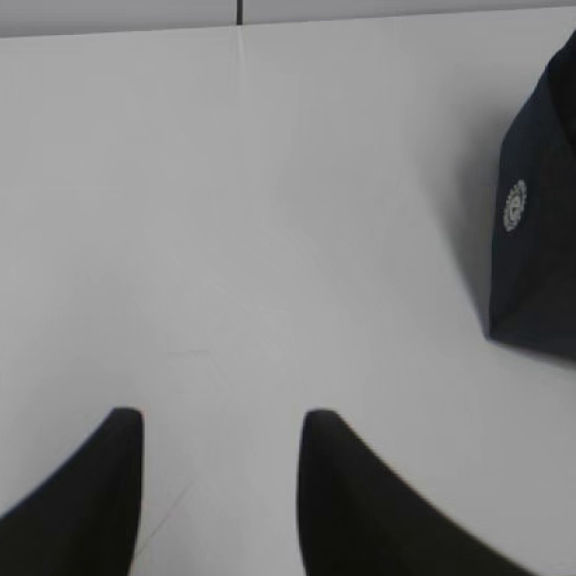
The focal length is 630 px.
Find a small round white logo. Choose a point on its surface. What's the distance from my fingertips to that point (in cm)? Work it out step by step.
Where the fingertips would meet: pixel (222, 456), depth ≈ 12.0 cm
Small round white logo: pixel (515, 206), depth ≈ 41.8 cm
Forward = object depth - fingertip depth = 41.8 - 12.0 = 29.8 cm
Right of the fingertips ≈ 19.8 cm
Down from the fingertips ≈ -7.6 cm
Distance = √(forward² + right² + down²) = √(29.8² + 19.8² + (-7.6)²) = 36.6 cm
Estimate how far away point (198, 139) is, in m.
0.563
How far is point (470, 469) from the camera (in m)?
0.359
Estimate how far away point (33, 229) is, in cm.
48.7
